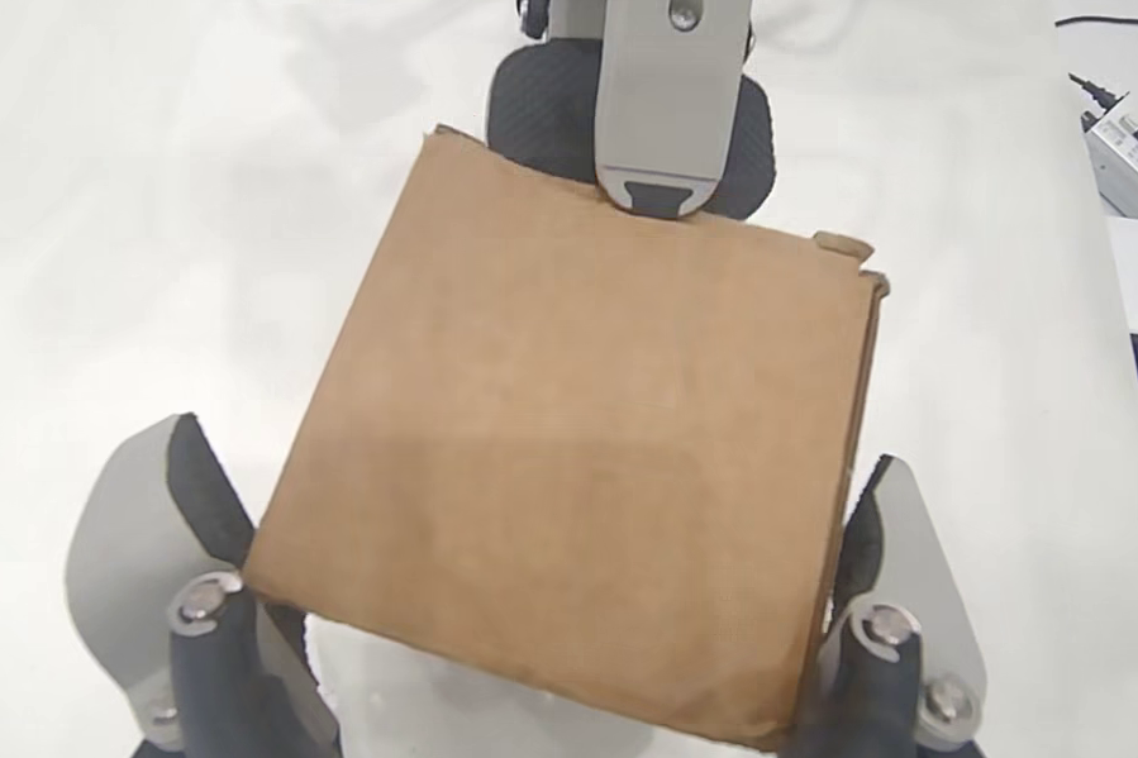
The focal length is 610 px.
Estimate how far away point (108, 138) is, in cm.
19.5
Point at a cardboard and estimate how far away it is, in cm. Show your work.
Position in the image: (570, 463)
Edge pixels: (330, 358), (842, 507)
Apparent size = √((842 - 330)² + (507 - 358)²) = 533 px
True size ≈ 8.2 cm
Distance from the camera = focal length · true size / apparent size = 610 · 8.2 / 533 = 9.4 cm
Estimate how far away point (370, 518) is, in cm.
8.8
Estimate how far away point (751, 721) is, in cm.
8.3
